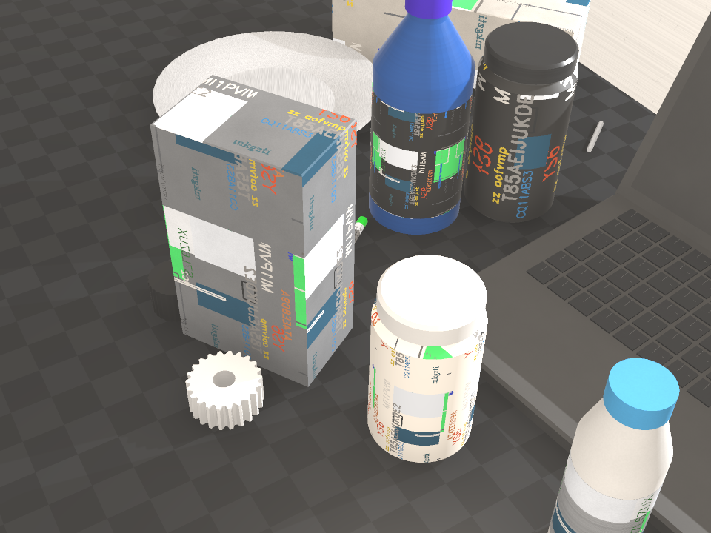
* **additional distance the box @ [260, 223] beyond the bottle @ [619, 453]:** 9.2cm
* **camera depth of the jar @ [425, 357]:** 47.6cm
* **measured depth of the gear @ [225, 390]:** 55.3cm
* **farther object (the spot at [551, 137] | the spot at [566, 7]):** the spot at [566, 7]
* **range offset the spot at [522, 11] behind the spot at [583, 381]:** 21.8cm
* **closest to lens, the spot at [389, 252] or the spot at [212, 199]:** the spot at [212, 199]
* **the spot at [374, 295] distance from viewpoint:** 64.2cm
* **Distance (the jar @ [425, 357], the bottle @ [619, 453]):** 10.7cm
